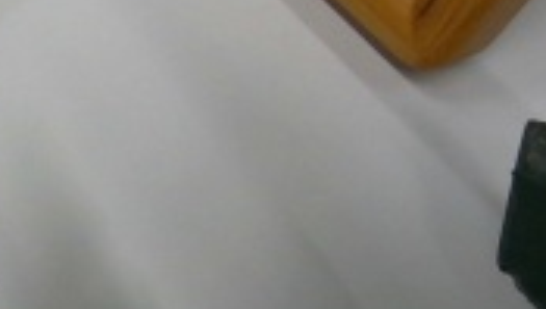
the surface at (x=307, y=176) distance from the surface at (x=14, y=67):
71 millimeters
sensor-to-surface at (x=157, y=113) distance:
148 millimeters
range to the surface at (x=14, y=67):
150 millimeters
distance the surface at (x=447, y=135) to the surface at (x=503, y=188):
15 millimeters
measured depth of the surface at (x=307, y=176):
145 millimeters
